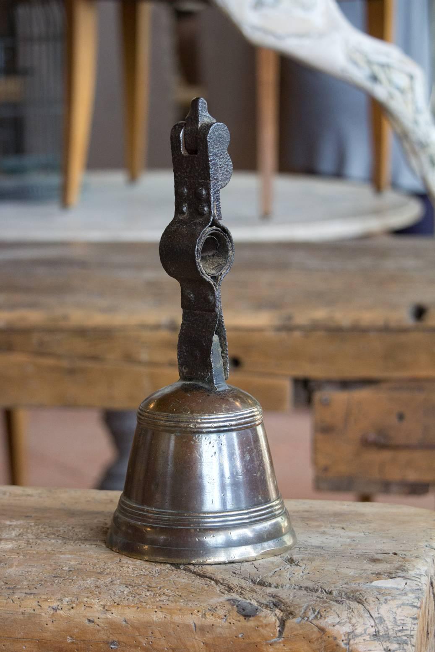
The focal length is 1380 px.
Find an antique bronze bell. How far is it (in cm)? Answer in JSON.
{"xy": [201, 411], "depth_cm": 80.9}
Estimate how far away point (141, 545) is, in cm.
79.9
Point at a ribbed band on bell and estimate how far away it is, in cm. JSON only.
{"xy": [199, 516], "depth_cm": 79.2}
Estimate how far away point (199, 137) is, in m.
0.79
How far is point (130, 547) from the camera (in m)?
0.80
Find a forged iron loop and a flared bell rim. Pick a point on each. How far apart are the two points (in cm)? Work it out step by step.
Forged iron loop: at (200, 242), depth ~ 79.5 cm
Flared bell rim: at (203, 538), depth ~ 78.9 cm
Offset across the image ~ 17.0 cm
Depth offset = 79.5 - 78.9 = 0.6 cm
Total distance = sqrt(offset across the image**2 + depth offset**2) = sqrt(17.0**2 + 0.6**2) = 17.0 cm
